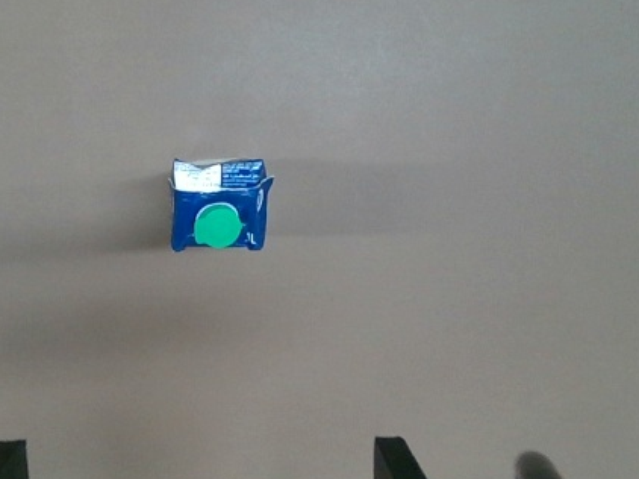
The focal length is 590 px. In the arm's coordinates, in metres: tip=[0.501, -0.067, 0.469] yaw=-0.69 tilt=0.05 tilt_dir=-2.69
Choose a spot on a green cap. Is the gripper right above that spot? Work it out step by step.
Green cap: at (217, 228)
Going straight down, the gripper lands at: (234, 219)
Gap right in the picture ~ -0.008 m
Gap up in the picture ~ 0.022 m
Picture right, in the arm's axes = (cos(yaw), sin(yaw)) = (cos(-0.69), sin(-0.69)) = (0.771, -0.637)
Picture up, in the arm's axes = (-sin(yaw), cos(yaw)) = (0.637, 0.771)
Move = gap right * picture right + gap up * picture up = -0.008 * (0.771, -0.637) + 0.022 * (0.637, 0.771) = (0.008, 0.022) m
New position = tip + move = (0.501, -0.067) + (0.008, 0.022) = (0.509, -0.045) m
Length of the move = sqrt(0.008**2 + 0.022**2) = 0.023 m
Lined up (within 0.02 m)? 0.023 >= 0.02, so no
